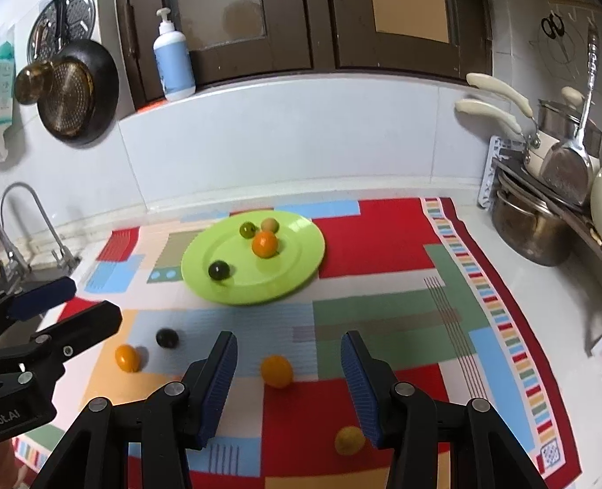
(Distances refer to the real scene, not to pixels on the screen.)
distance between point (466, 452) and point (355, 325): 25.6 centimetres.
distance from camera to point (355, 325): 30.0 centimetres.
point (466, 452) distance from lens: 4.7 centimetres.
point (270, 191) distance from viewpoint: 49.5 centimetres.
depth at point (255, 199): 49.4 centimetres.
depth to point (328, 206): 49.1 centimetres.
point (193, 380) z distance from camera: 7.6 centimetres.
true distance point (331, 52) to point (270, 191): 29.2 centimetres.
